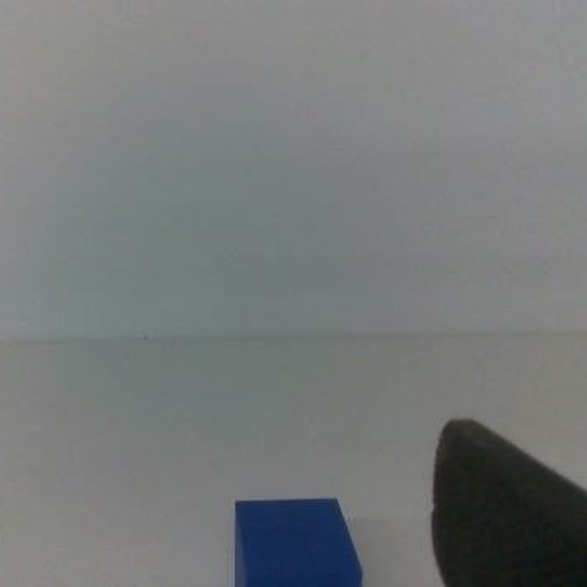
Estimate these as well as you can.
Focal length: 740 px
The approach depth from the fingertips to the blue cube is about 17.2cm.
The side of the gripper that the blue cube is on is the right.
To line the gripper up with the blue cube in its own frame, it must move 15.3cm down.
